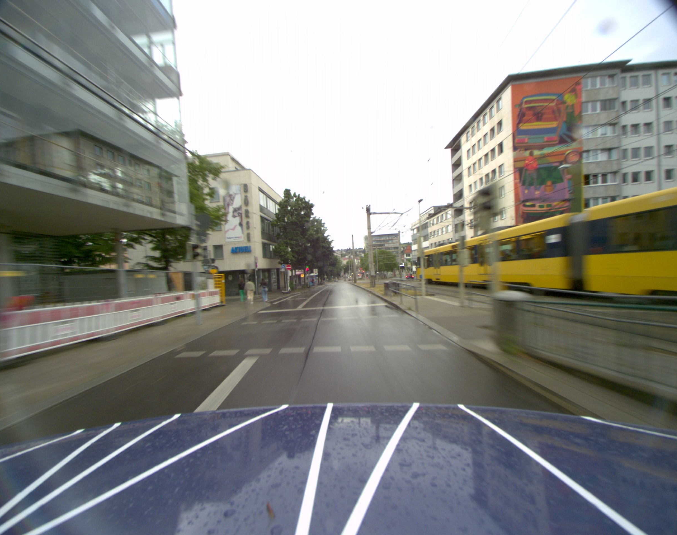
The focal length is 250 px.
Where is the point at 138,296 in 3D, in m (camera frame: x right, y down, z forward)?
(-14.68, 2.16, 18.08)

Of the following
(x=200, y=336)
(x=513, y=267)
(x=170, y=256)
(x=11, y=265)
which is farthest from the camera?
(x=170, y=256)

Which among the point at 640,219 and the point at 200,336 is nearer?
the point at 200,336

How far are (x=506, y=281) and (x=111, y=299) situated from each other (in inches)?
961

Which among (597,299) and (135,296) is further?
(135,296)

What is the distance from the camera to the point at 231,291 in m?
28.8

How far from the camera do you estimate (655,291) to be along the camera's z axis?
24.6ft

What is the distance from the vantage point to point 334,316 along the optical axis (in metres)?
10.4

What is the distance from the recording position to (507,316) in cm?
436

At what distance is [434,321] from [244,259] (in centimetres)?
2303

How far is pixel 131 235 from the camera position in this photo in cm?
1557

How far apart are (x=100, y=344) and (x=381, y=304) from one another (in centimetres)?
1134

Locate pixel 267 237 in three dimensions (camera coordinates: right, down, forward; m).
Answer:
(-8.87, -3.66, 31.19)

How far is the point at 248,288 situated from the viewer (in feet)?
55.1

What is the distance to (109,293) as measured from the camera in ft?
54.6

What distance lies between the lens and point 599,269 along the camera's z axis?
9.01 m

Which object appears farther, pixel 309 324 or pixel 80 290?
pixel 80 290

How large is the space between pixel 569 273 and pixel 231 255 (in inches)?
1052

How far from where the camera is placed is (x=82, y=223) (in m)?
11.1

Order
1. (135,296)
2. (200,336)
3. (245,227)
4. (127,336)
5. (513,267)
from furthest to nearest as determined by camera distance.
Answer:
1. (245,227)
2. (135,296)
3. (513,267)
4. (127,336)
5. (200,336)

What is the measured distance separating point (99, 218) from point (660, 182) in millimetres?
52589

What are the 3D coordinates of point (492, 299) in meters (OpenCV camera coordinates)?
(2.95, 0.62, 5.01)

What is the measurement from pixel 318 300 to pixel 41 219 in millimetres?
13458
